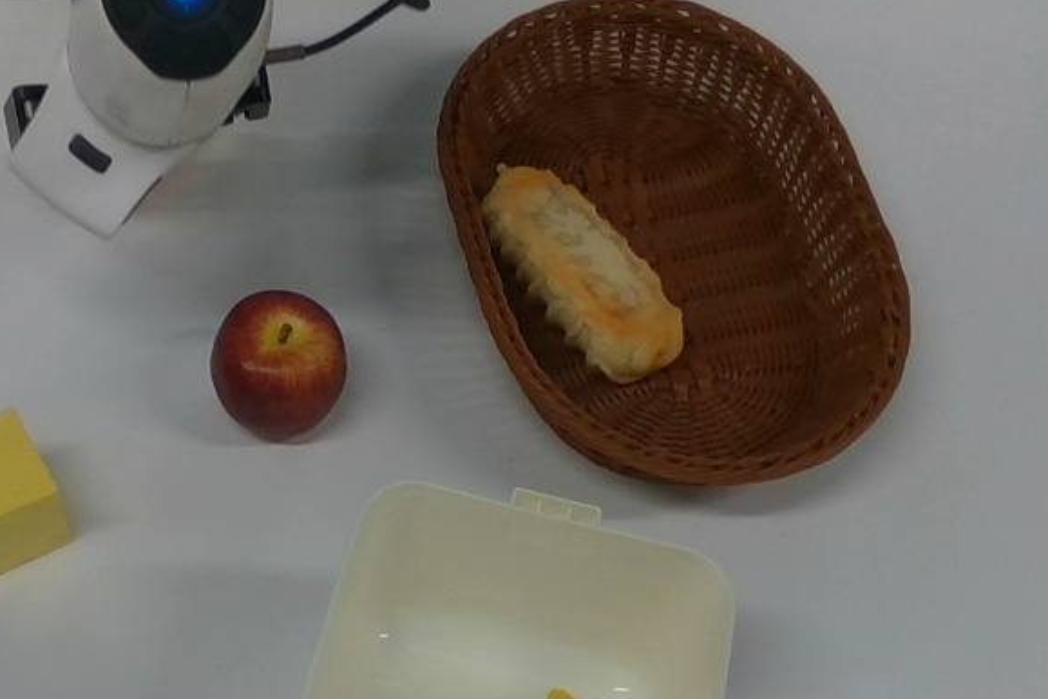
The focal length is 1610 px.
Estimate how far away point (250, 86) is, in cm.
90.3
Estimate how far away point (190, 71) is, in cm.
67.2
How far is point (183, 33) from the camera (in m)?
0.66
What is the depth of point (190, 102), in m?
0.70
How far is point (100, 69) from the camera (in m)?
0.70
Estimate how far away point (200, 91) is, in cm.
68.7
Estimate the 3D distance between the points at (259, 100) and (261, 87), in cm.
0.7
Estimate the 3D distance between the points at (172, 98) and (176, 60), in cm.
2.8
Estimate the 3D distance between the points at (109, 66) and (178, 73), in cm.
3.4
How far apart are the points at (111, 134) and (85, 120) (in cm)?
1.4
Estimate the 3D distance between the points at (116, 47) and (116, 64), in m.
0.01
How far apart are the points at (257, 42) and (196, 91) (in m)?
0.03
